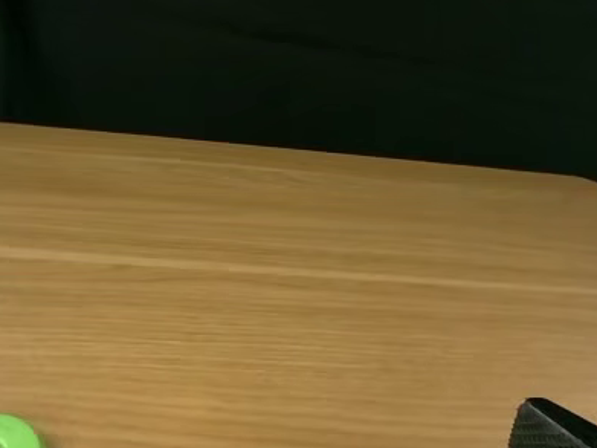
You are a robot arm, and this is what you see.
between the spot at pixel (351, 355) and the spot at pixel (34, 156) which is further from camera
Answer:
spot at pixel (34, 156)
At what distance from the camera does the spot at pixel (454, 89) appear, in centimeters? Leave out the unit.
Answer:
71.9
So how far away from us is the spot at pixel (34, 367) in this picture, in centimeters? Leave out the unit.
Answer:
30.7
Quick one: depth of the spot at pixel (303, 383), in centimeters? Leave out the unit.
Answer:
34.1
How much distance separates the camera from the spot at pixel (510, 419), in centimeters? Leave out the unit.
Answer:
35.0
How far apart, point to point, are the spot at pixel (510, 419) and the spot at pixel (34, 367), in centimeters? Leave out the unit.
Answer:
26.6
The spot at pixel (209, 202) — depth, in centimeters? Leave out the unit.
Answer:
50.4
